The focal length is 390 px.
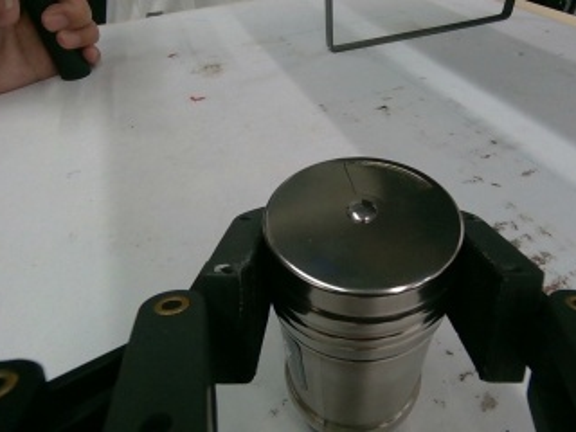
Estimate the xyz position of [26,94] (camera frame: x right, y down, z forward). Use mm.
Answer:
(-209, -97, 328)

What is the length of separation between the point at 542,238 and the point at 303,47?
27.1 cm

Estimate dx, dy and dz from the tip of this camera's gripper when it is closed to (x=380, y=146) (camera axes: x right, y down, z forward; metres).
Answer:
(0.038, -0.048, 0.121)

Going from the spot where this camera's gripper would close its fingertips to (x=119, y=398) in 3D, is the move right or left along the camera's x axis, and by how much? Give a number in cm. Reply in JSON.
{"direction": "left", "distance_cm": 3.7}

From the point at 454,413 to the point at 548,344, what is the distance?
75mm

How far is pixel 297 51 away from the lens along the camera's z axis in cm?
35.2

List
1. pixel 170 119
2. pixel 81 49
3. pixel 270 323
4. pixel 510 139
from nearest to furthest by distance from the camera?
pixel 270 323 → pixel 510 139 → pixel 170 119 → pixel 81 49

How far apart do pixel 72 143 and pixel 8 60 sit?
12.2cm

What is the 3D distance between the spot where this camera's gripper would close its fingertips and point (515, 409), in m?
0.079

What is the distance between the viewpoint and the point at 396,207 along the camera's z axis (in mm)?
67

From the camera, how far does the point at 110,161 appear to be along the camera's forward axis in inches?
9.66

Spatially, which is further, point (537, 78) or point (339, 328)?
point (537, 78)

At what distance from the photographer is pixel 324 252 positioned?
0.201 ft

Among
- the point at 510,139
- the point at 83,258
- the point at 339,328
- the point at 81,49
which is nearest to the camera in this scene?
the point at 339,328

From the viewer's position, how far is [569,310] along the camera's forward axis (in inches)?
2.31

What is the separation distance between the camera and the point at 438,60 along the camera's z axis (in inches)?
12.57

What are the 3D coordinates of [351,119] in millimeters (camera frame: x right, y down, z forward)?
(43, -64, 258)

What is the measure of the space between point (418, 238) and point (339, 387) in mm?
34

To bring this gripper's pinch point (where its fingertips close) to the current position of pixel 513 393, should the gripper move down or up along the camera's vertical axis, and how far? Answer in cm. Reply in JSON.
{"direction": "down", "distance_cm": 5.2}

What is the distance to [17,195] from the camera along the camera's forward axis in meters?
0.228

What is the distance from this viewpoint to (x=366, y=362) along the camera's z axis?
0.067m

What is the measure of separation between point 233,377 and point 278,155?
0.579 feet

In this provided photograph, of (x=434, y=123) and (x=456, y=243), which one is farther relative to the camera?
(x=434, y=123)

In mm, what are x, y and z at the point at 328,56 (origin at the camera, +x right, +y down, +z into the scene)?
(36, -139, 339)

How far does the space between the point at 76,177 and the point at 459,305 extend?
0.227m

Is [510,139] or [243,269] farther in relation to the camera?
[510,139]

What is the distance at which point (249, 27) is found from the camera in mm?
409
